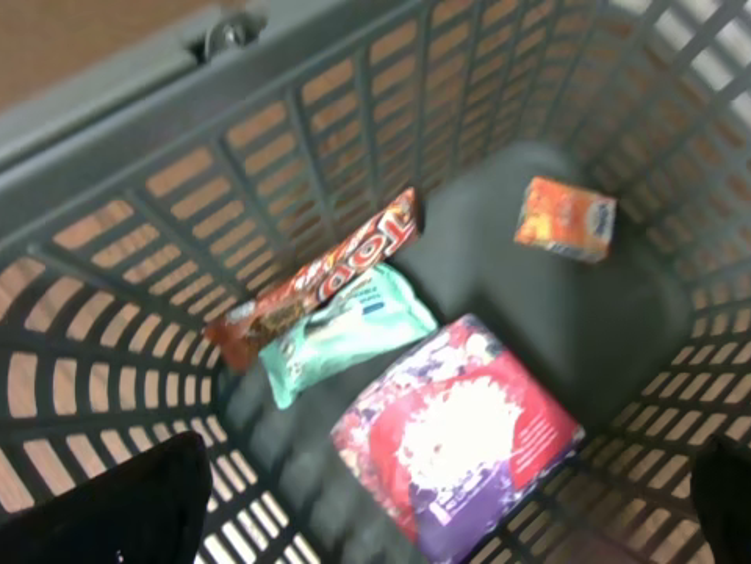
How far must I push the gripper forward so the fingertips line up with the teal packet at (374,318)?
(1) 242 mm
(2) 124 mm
1

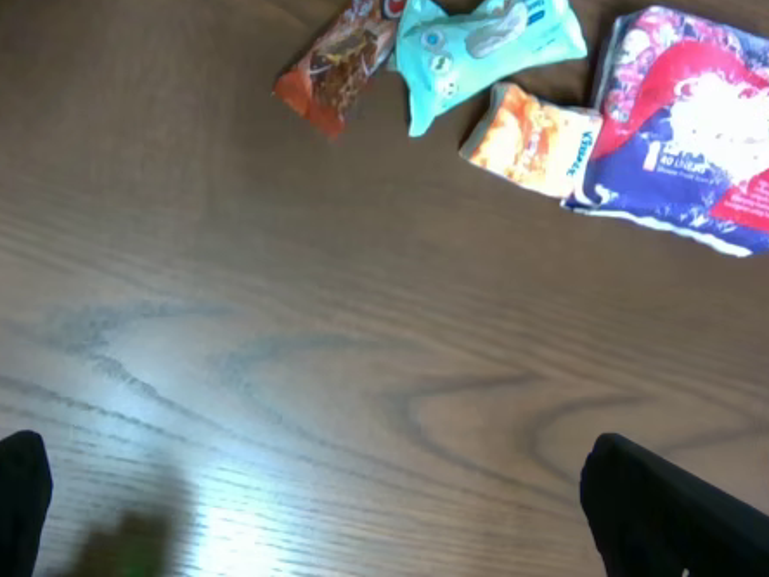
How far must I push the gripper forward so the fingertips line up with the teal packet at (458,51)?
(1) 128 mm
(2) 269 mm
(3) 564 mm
2

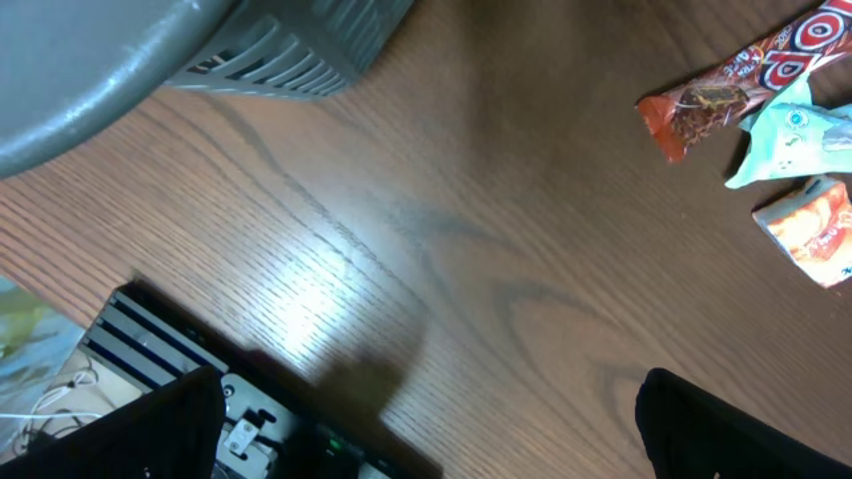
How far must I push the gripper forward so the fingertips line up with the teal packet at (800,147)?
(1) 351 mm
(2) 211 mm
2

